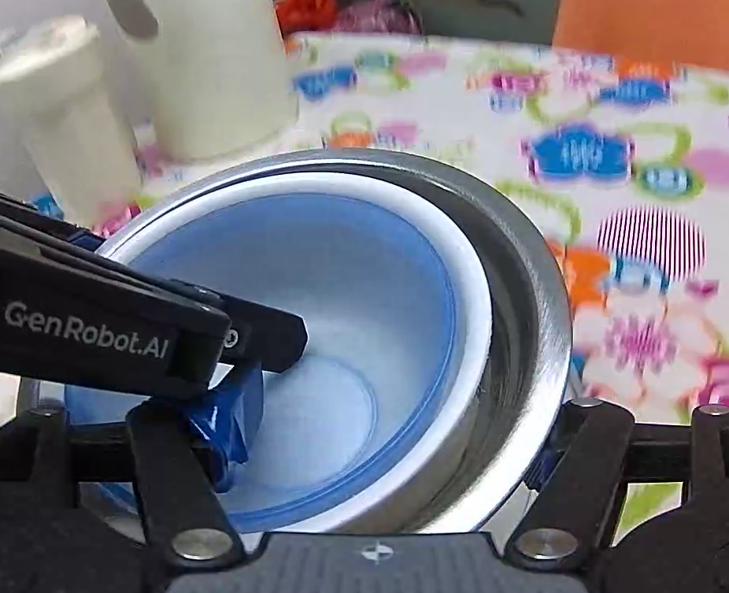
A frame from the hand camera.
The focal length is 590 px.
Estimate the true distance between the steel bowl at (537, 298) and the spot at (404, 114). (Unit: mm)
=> 354 mm.
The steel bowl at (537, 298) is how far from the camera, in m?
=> 0.123 m.
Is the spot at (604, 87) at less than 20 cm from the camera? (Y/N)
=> N.
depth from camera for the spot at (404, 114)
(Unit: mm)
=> 447 mm.
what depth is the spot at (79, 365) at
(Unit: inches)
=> 3.3 in.
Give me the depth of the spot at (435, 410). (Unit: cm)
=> 10.7 cm.
